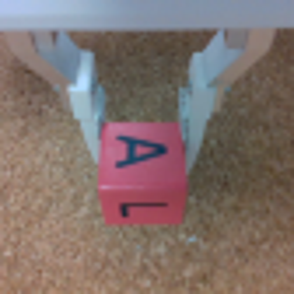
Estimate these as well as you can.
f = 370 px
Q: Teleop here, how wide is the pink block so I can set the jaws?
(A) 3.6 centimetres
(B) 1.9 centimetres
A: (A)
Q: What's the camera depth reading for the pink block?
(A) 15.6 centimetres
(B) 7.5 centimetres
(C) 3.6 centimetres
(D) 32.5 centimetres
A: (A)
